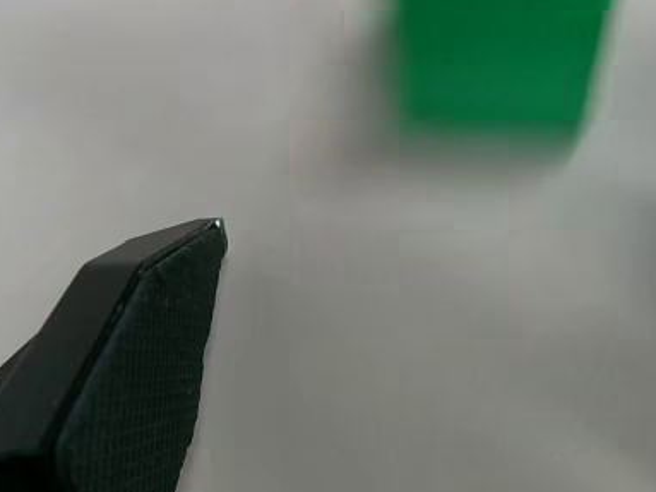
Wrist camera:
In the depth comparison of the point at (345, 38) and the point at (184, 345), the closer one is the point at (184, 345).
The point at (143, 360) and the point at (441, 256) are 4cm apart.
The depth of the point at (143, 360) is 8cm.
The distance from the camera to the point at (441, 256) is 9cm.
The distance between the camera and the point at (271, 177) comes out to 10cm.
From the viewpoint of this photo, the point at (357, 160) is 10cm away.
